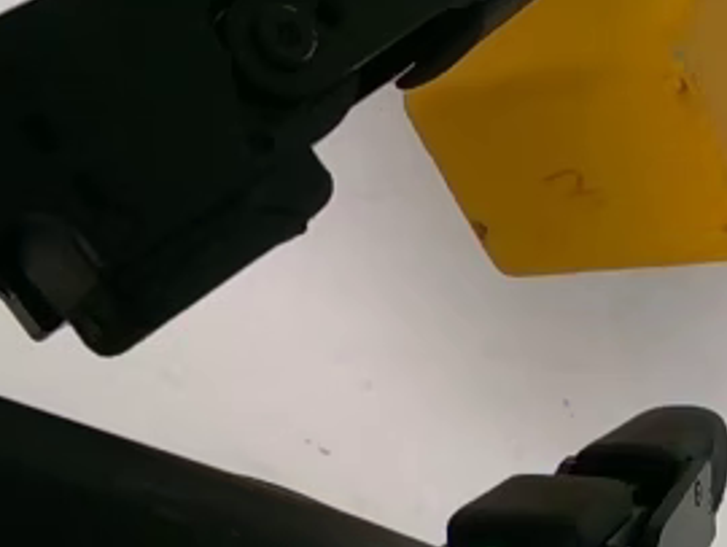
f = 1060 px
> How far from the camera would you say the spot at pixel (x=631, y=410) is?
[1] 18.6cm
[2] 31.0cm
2
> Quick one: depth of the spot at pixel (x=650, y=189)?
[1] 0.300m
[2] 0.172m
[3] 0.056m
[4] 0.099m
2
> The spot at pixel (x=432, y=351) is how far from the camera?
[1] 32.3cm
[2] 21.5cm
1
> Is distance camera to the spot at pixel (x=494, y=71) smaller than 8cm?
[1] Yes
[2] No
2
